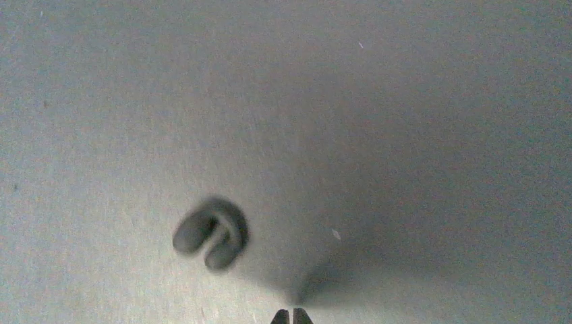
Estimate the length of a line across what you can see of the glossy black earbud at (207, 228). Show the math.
Actual span ≈ 2.9 cm
Edges: (186, 216), (243, 249)
Span in pixels = √((243 − 186)² + (249 − 216)²) = 66 px
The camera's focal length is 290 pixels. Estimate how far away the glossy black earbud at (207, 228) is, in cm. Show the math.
Distance from the camera = focal length × actual span / span in pixels = 290 × 2.9 / 66 = 12.7 cm
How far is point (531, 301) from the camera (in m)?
0.112
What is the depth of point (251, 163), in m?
0.125
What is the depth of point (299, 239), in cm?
12.1
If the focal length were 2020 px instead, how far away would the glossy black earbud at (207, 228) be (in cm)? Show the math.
Distance from the camera = focal length × actual span / span in pixels = 2020 × 2.9 / 66 = 88.8 cm
